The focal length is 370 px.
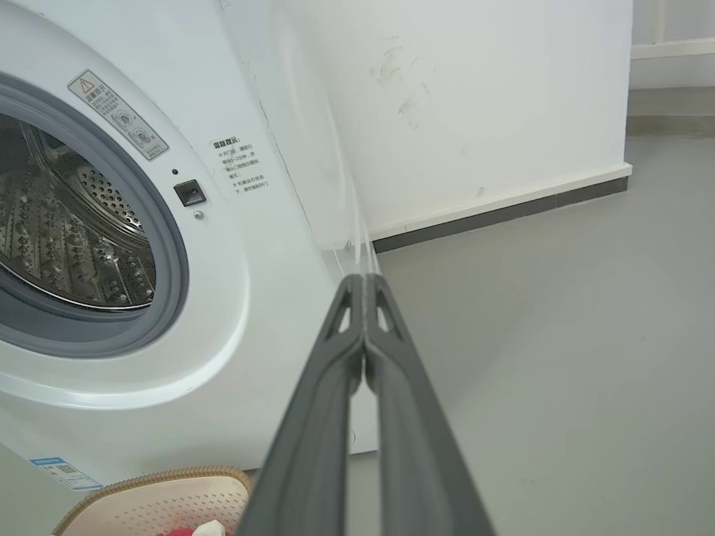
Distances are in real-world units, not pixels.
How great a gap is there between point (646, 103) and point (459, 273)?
999mm

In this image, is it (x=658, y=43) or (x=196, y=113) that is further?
(x=658, y=43)

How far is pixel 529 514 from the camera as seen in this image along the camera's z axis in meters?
0.468

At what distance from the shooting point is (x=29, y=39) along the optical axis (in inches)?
10.62

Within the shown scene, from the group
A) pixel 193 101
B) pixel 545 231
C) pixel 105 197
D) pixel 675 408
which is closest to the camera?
pixel 193 101

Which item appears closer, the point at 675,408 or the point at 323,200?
the point at 323,200

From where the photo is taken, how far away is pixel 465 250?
0.978 m

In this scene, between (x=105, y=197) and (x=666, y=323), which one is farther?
(x=105, y=197)

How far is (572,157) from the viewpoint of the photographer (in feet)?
3.017

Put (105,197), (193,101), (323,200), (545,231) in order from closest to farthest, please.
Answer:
(193,101)
(323,200)
(105,197)
(545,231)

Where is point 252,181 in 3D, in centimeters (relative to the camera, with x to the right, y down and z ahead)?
(-9.2, -7.6, 32.0)

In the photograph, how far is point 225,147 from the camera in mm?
302

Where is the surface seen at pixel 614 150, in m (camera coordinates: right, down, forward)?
(0.652, -0.299, 0.907)

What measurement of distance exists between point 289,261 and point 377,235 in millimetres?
703

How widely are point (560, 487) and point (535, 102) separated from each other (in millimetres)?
792

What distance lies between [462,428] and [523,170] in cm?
67.2

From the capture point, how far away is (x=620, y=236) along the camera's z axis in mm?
834

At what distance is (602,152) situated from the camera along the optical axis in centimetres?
91.1

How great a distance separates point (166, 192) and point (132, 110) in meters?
0.075

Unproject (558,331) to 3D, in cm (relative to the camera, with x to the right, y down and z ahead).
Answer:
(37.8, 12.0, 68.4)

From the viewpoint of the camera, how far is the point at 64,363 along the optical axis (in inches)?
19.05

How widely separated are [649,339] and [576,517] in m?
0.334

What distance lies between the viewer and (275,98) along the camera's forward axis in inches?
13.17
